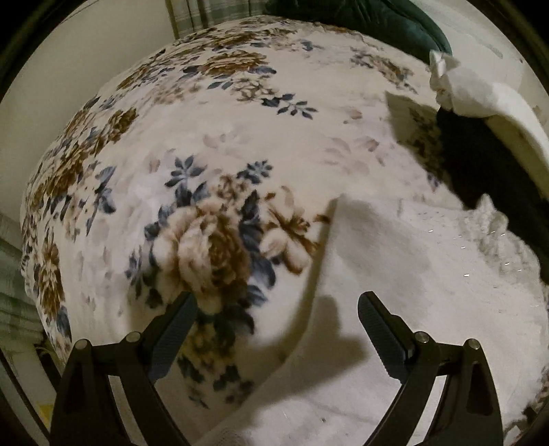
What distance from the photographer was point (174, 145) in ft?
0.828

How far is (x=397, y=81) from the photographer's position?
0.380 meters

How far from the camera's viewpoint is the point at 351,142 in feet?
0.915

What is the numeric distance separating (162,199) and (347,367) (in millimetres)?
258

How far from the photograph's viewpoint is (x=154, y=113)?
0.962 ft

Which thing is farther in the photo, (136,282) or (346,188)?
(346,188)

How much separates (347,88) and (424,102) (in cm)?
22.7

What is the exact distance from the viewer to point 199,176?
238 mm

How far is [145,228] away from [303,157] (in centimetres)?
21.3

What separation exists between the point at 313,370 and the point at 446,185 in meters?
0.323

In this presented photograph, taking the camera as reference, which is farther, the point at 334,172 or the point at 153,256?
the point at 334,172

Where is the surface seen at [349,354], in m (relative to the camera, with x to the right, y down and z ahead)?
(0.062, 0.104, 0.149)

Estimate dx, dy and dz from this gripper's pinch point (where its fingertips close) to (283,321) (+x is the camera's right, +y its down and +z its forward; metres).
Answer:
(0.007, 0.045, 0.047)

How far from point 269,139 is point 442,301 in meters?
0.292

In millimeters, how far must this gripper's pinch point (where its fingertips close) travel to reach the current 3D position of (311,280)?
72

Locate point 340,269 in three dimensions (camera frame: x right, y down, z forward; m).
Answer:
(0.059, 0.034, 0.185)

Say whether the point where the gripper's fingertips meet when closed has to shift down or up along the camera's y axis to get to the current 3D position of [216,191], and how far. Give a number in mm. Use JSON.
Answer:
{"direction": "up", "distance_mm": 81}

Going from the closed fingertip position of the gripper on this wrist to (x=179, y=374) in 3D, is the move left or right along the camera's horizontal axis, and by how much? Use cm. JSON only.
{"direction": "left", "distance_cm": 9.3}

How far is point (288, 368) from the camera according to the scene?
151mm

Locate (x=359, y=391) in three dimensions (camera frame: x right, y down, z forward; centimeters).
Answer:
(7.2, 13.8, 13.3)

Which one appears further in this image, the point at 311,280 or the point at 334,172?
the point at 334,172

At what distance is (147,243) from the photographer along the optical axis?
19.7 cm

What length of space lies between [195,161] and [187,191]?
1.79 inches

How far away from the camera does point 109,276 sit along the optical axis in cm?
18.4

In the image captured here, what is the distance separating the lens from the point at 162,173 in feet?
0.775
